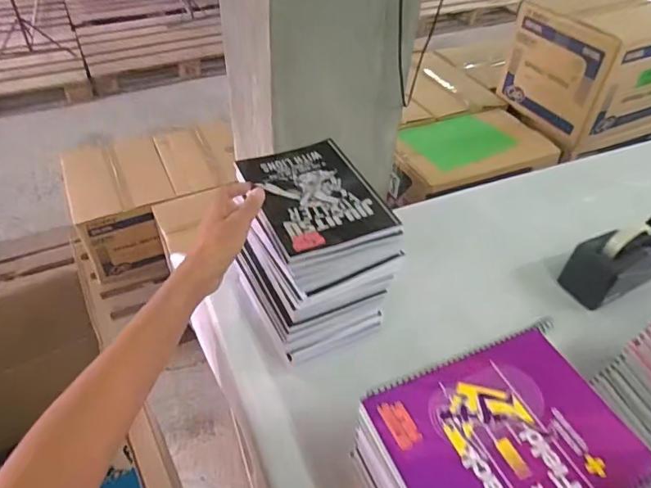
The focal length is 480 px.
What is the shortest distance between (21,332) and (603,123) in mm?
1361

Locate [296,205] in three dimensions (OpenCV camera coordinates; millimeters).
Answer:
(-36, -46, 586)

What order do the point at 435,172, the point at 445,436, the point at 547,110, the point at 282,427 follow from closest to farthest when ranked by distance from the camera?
the point at 445,436 < the point at 282,427 < the point at 435,172 < the point at 547,110

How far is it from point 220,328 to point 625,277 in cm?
61.7

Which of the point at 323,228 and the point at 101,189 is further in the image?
the point at 101,189

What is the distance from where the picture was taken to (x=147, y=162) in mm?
1572

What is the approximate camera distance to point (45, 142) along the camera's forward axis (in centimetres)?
207.8

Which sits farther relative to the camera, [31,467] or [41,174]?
[41,174]

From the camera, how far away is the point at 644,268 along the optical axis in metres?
0.762

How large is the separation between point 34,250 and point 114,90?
3.312ft

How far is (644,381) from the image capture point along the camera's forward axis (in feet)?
1.889

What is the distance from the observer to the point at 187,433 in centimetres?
138.2

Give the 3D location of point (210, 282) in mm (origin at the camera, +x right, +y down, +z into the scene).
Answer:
(-106, 36, 439)

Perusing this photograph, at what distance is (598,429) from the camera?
408 millimetres

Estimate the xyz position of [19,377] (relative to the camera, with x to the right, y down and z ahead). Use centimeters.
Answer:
(-48.1, 20.9, 74.5)

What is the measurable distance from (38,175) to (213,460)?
143.8cm

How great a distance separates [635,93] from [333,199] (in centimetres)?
103.9

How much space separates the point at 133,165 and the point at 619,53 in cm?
137.4

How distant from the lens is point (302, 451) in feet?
1.958

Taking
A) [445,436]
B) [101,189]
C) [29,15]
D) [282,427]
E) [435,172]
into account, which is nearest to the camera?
[445,436]

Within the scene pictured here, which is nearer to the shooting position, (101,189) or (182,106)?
(101,189)

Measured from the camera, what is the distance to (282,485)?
1.871 ft

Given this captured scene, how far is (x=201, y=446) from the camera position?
1.339 m
